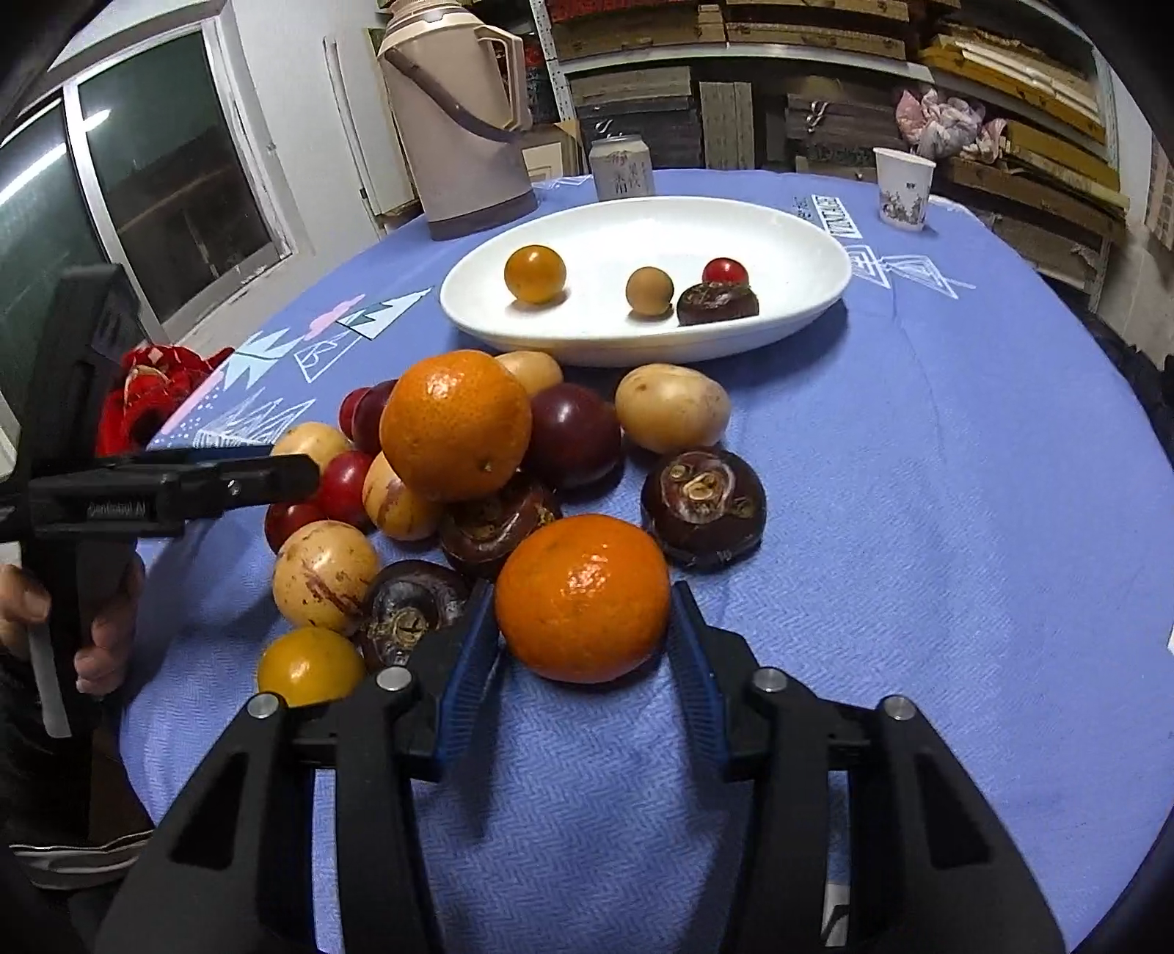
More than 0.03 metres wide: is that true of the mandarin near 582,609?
yes
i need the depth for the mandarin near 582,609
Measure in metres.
0.098
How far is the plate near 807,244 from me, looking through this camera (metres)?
0.246
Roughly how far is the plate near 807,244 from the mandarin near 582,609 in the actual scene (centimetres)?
28.6
